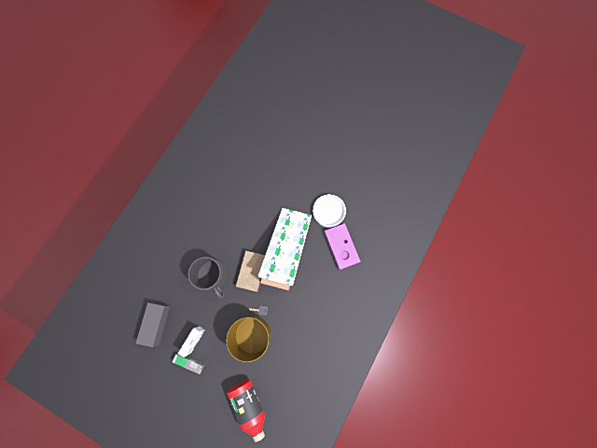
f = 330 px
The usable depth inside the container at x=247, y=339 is 11 centimeters.
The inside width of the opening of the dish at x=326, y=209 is 9 centimeters.
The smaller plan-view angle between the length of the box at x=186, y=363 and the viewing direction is 69°.
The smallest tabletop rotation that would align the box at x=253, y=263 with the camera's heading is 13°.
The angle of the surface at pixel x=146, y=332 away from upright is 90°.
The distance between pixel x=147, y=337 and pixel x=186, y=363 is 13 centimeters.
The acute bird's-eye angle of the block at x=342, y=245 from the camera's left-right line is 70°.
